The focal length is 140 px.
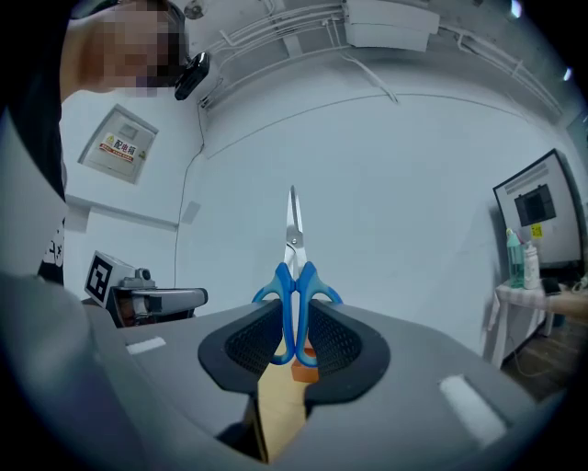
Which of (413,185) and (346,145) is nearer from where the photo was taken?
(413,185)

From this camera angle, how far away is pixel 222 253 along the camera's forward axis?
0.851m

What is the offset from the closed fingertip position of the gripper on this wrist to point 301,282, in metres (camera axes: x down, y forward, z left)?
(-0.012, 0.000, -0.012)

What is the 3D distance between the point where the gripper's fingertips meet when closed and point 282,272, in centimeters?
2.0

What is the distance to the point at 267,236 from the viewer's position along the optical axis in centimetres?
76.4

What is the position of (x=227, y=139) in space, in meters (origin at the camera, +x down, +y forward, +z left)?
(-0.852, 1.064, 0.626)

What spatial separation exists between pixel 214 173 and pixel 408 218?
137.9 cm

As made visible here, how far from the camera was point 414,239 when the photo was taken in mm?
522

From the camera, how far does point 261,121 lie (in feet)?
3.157

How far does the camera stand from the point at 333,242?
64.5cm

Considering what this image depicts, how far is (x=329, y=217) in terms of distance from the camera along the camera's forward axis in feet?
2.206

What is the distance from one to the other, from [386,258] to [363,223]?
196mm

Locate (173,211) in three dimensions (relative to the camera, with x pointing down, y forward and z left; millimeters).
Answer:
(-161, 871, 955)

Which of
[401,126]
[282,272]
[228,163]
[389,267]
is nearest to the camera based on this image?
[282,272]

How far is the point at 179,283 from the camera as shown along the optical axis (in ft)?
2.904

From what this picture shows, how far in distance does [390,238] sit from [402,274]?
0.572 feet

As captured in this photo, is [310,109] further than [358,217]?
Yes

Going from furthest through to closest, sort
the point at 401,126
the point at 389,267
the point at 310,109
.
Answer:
the point at 310,109 > the point at 401,126 > the point at 389,267

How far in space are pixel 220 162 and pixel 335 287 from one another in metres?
1.255

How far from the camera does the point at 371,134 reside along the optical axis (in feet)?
2.186

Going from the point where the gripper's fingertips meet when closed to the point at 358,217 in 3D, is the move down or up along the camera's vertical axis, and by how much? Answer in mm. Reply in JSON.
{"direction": "up", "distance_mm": 121}

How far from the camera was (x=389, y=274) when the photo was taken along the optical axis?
1.766ft

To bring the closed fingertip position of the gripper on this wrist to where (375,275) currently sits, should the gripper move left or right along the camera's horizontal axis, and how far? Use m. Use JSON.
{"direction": "right", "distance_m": 0.368}

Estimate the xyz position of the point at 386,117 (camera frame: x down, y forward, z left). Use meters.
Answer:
(-0.745, 0.649, -0.593)

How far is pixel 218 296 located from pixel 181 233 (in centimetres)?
61.1

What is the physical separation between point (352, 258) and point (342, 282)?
0.407ft

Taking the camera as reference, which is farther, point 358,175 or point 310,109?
point 310,109
